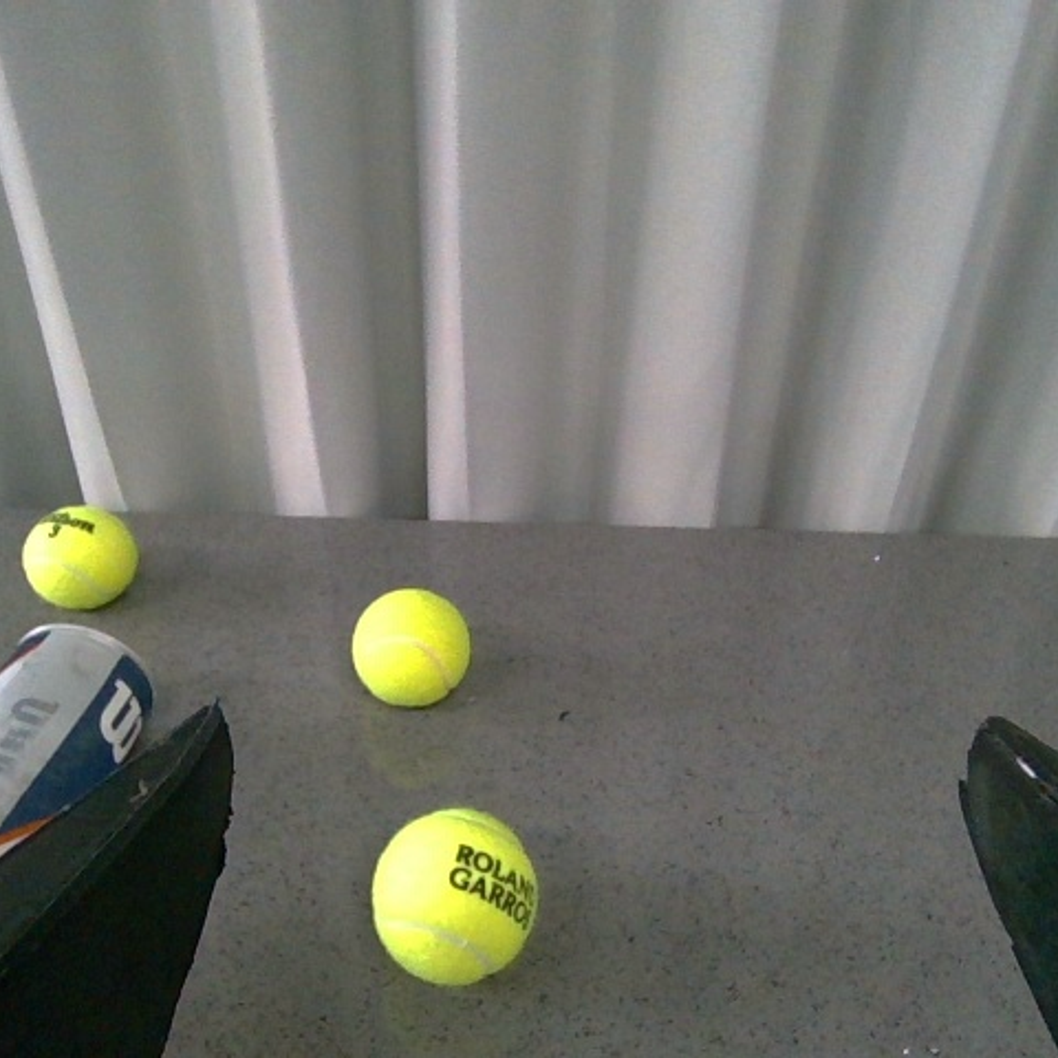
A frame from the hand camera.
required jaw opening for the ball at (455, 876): 65 mm
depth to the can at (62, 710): 409 mm
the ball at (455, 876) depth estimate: 337 mm
